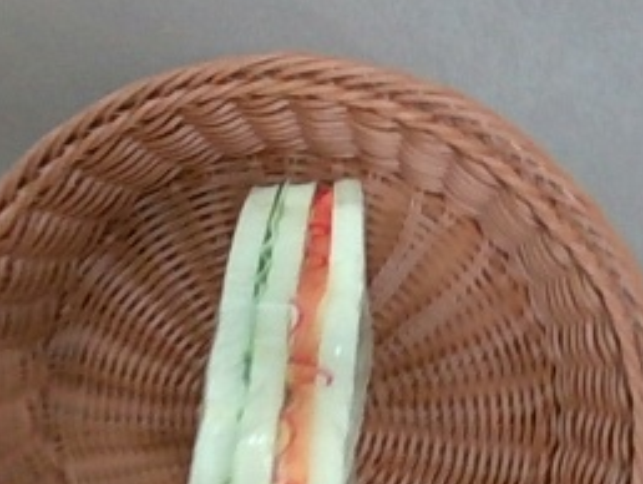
depth from camera for the point at 76,223
Answer:
389 millimetres
Tell me how far into the scene the point at 287,430 sits, measured from the camera.
Answer:
310 millimetres
Checking: how far is the point at 527,397 from the point at 135,230?
Answer:
176 millimetres
